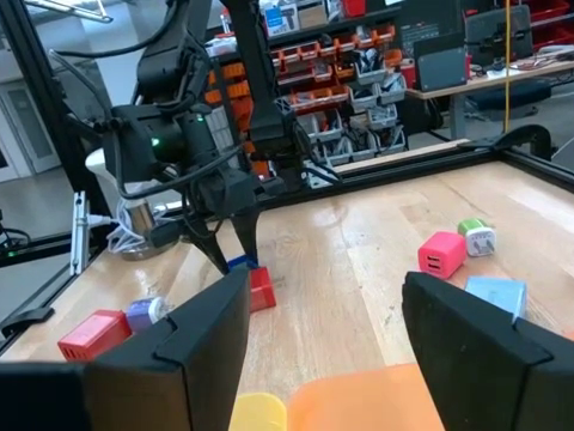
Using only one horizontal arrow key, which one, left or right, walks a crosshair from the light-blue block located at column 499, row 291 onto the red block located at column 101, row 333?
left
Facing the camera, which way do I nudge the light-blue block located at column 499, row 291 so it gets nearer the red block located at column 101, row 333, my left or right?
right
